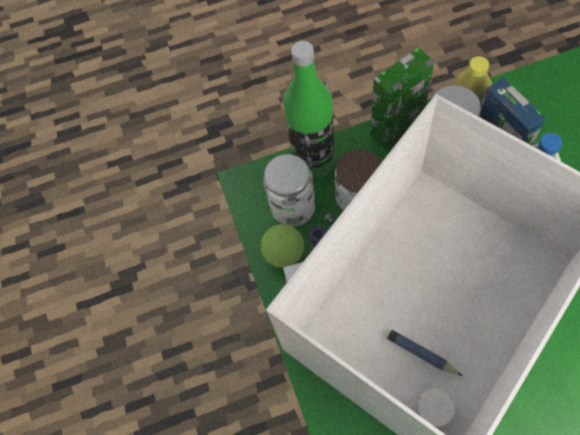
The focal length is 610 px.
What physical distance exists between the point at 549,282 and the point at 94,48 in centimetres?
199.9

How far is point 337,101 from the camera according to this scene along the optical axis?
7.227 feet

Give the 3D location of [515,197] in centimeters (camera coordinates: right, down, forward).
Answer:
(35.6, -3.2, 94.7)

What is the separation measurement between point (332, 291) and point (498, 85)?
0.417 m

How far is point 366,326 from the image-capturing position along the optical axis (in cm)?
96.6

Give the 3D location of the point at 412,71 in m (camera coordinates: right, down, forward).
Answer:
(0.195, -0.233, 0.965)

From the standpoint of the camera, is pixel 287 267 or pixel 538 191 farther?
pixel 287 267

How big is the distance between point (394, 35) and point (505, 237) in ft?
4.886

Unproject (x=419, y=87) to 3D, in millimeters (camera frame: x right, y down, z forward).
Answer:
(216, -216, 1006)

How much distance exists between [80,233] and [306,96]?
139.2cm

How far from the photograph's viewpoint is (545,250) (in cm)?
99.2

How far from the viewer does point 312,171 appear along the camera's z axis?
3.488 feet

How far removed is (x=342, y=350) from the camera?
3.128 feet

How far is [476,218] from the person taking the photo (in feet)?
3.370

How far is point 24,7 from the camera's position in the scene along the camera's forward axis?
2.522 metres

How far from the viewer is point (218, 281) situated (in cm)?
194.9

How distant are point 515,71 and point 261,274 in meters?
0.623

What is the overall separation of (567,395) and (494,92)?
47.2cm

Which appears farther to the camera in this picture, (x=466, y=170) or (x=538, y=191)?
(x=466, y=170)

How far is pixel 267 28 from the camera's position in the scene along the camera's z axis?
2373 millimetres
